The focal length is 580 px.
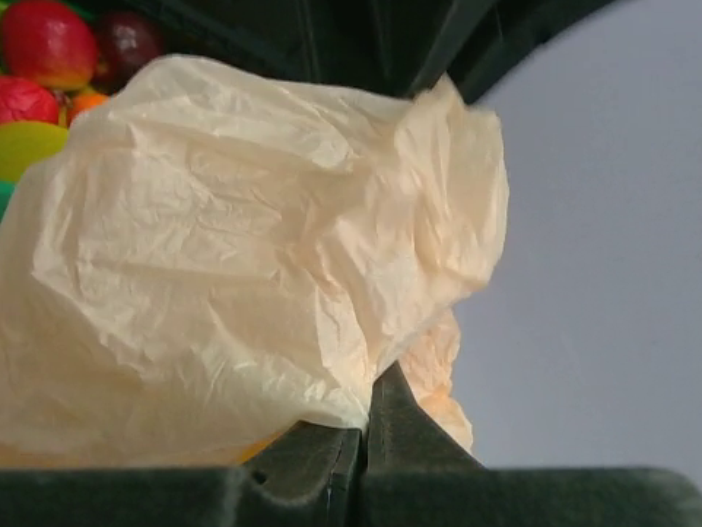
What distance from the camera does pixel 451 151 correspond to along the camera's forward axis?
0.496ft

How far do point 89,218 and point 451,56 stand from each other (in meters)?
0.104

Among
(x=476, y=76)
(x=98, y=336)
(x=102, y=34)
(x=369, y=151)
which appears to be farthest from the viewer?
(x=102, y=34)

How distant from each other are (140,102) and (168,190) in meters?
0.024

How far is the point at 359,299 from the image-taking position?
0.386ft

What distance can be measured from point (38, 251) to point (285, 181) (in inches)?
2.04

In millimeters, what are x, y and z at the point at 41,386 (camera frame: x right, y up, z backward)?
(-61, -25, -117)

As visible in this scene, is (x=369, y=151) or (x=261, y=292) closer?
(x=261, y=292)

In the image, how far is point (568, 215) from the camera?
67.1 cm

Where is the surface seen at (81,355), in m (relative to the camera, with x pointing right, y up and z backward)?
(-0.052, -0.018, -0.113)

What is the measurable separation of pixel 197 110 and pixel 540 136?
2.144 ft

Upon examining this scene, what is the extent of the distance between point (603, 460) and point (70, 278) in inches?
24.11

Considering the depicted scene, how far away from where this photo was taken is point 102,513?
0.108ft

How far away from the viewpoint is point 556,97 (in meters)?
0.712

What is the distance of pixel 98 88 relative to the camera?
1.864 ft

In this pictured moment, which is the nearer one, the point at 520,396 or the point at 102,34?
the point at 102,34

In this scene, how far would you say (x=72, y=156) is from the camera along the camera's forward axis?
0.431 ft

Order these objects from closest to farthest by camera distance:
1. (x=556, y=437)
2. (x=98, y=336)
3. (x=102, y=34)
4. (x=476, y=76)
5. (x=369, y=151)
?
(x=98, y=336), (x=369, y=151), (x=476, y=76), (x=102, y=34), (x=556, y=437)

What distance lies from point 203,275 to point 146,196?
0.074 feet

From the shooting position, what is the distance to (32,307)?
118mm

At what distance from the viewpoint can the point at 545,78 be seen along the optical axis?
2.392 feet

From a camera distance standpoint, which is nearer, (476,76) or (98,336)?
(98,336)

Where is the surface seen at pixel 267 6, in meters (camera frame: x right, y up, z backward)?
(-0.090, 0.281, -0.651)
